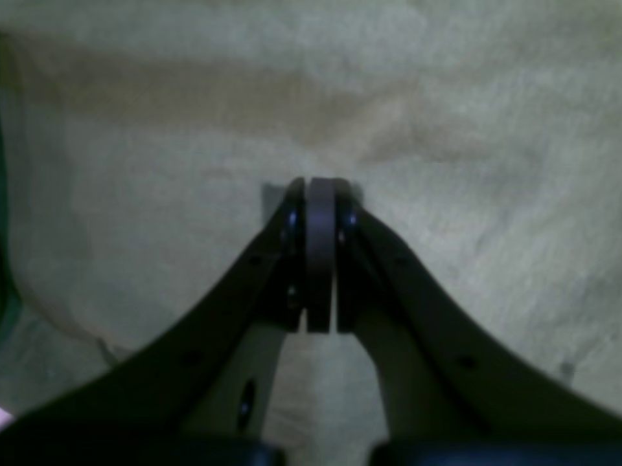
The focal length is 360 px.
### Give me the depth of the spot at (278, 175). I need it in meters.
It's roughly 0.123 meters from the lens.

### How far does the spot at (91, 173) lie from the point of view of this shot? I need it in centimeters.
Roughly 13.5 centimeters from the viewpoint.

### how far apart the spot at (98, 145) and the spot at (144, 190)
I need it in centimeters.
Around 2.2 centimeters.

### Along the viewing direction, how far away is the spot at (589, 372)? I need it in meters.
Roughly 0.120 meters.

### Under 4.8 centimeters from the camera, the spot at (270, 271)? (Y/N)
N

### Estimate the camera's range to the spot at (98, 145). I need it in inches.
Roughly 5.2 inches from the viewpoint.

